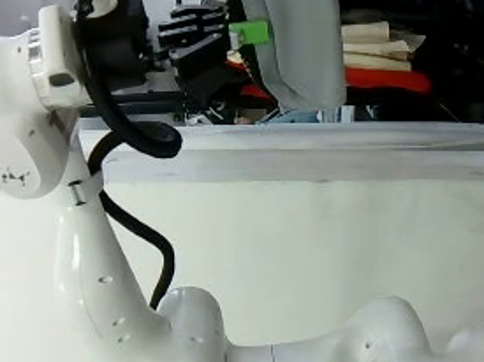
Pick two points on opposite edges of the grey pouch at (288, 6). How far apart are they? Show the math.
Real size ≈ 10.2 cm
Endpoints: (231, 13), (336, 2)
Size in the image = √((336 − 231)² + (13 − 2)²) = 106 px
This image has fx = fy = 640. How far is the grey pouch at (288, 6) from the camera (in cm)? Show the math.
Depth = focal length × real size ÷ size in the image = 640 × 10.2 ÷ 106 = 61.6 cm
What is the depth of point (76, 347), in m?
2.114
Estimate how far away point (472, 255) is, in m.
2.020
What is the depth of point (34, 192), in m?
0.632
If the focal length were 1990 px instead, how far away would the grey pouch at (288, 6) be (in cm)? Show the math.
Depth = focal length × real size ÷ size in the image = 1990 × 10.2 ÷ 106 = 191.5 cm
